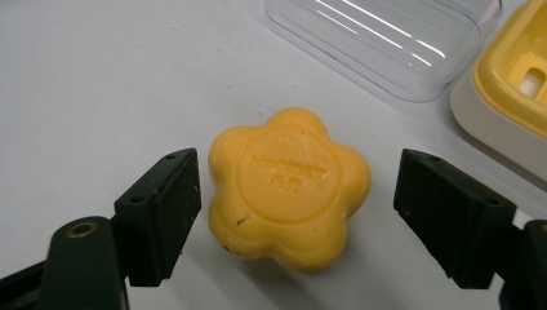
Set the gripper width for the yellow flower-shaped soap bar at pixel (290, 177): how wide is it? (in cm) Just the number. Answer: 5.8
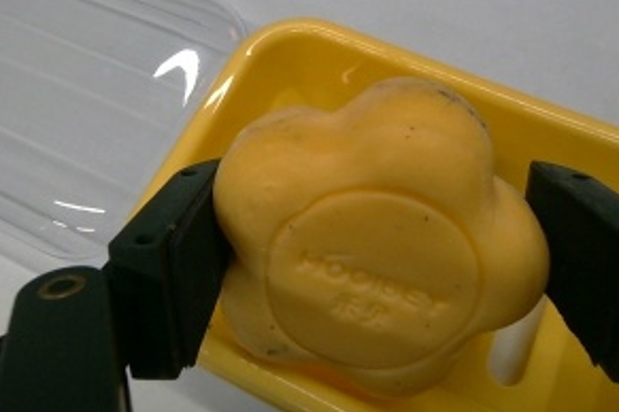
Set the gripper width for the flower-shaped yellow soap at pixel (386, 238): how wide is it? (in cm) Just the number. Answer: 5.4
